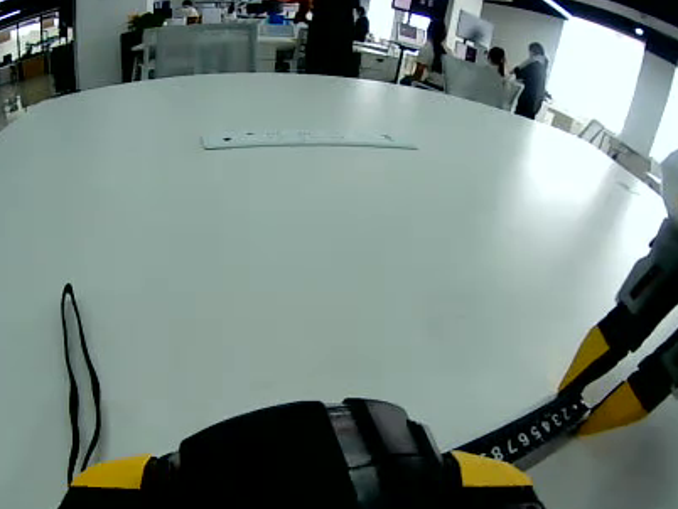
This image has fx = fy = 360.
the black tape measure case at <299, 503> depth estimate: 6.3 centimeters
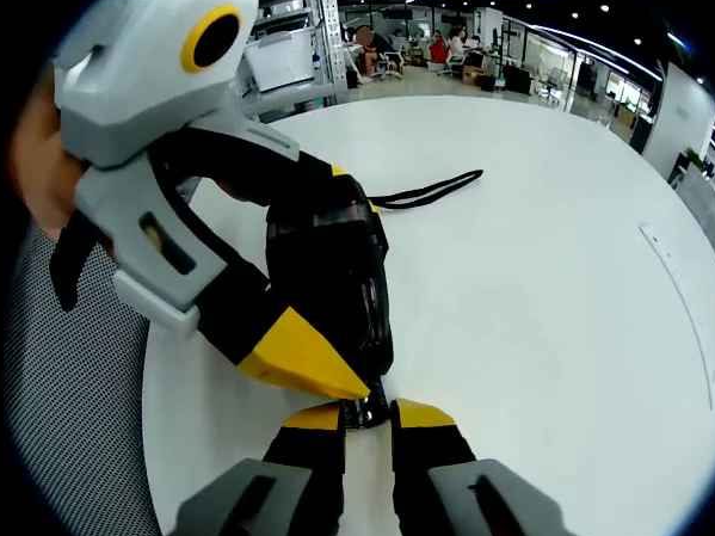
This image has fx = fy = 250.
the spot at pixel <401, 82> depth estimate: 300.6 centimeters
